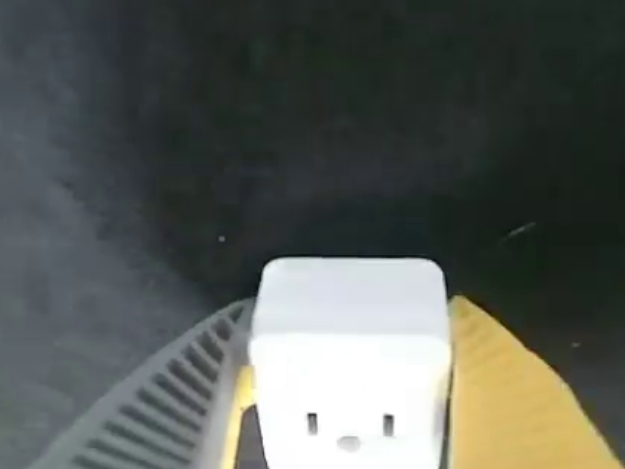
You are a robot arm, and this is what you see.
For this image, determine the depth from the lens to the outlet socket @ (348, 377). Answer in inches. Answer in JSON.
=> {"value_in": 4.4}
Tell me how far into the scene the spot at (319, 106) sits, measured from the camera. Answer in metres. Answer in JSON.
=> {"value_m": 0.099}
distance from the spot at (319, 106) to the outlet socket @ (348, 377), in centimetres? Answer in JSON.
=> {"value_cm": 4.4}
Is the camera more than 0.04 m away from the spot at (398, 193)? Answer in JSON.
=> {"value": true}
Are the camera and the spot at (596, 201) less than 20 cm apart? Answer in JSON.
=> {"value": true}
